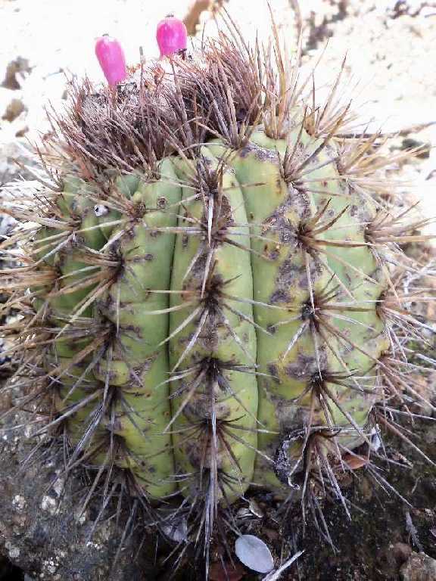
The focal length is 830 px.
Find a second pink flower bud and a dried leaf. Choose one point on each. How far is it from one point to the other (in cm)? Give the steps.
Second pink flower bud: pixel (171, 36), depth ≈ 33.2 cm
Dried leaf: pixel (253, 554), depth ≈ 32.6 cm
Gap across the image ≈ 20.9 cm
Depth gap = 33.2 − 32.6 = 0.6 cm
Total distance = √(gap across the image² + depth gap²) = √(20.9² + 0.6²) = 20.9 cm
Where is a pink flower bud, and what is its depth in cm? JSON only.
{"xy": [111, 59], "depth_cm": 32.8}
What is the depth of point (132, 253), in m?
0.283
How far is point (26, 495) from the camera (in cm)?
35.1
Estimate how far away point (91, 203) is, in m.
0.297
